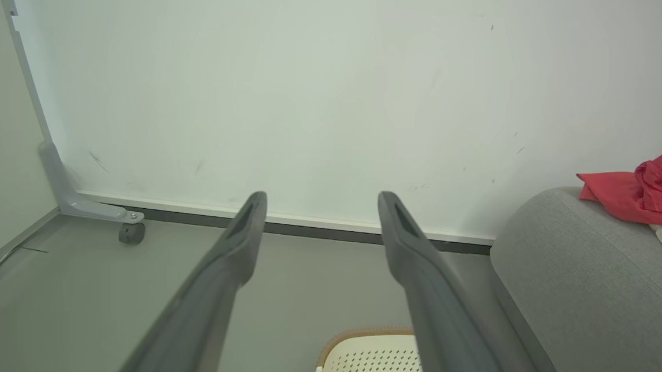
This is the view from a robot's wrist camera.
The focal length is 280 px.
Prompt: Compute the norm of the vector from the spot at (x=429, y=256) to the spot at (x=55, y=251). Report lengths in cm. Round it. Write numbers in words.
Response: eighty-six centimetres

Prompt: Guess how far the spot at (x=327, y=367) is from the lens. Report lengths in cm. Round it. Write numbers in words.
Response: forty centimetres

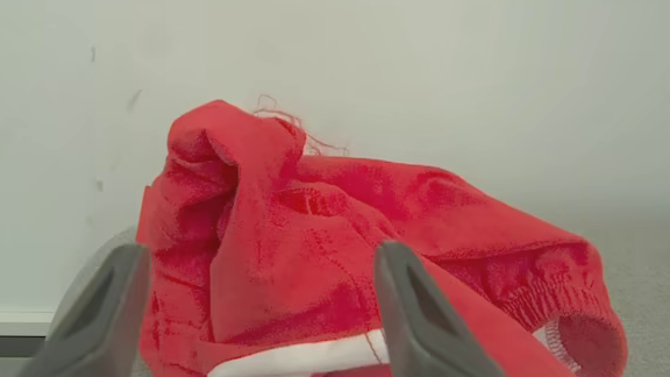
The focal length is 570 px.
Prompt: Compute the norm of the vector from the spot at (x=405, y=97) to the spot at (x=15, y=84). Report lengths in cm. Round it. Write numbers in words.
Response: thirty-one centimetres

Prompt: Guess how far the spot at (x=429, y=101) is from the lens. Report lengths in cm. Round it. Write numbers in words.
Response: forty-nine centimetres

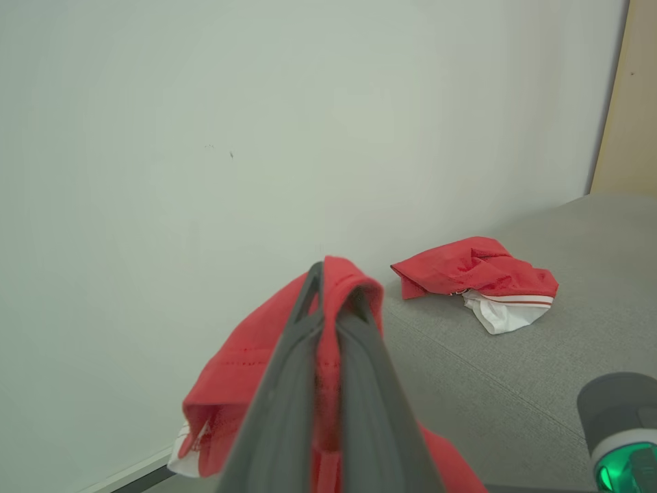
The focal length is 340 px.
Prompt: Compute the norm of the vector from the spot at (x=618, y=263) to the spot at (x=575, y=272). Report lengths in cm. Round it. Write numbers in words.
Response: nine centimetres

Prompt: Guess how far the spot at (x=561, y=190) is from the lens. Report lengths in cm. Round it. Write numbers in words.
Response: one hundred twenty-three centimetres

